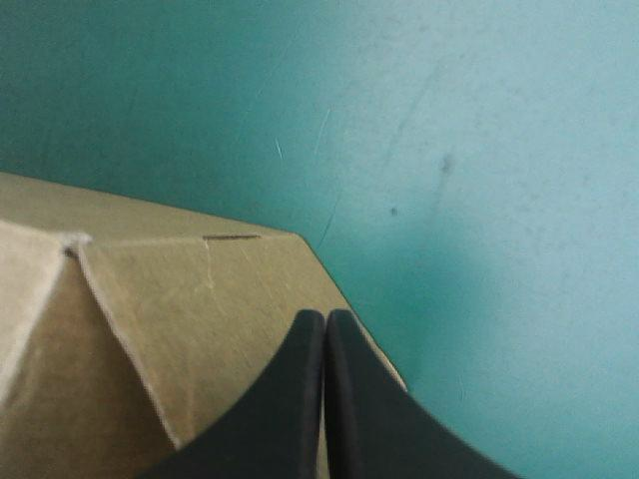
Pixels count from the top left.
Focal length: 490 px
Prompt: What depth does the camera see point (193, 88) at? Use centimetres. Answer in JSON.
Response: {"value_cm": 29.8}

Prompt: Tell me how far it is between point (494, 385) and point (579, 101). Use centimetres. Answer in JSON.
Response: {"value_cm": 15.2}

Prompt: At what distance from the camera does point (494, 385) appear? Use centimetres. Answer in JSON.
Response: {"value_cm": 25.8}

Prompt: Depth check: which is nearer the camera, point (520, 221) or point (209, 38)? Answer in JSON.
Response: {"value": "point (520, 221)"}

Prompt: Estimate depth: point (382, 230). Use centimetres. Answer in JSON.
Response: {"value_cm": 27.2}

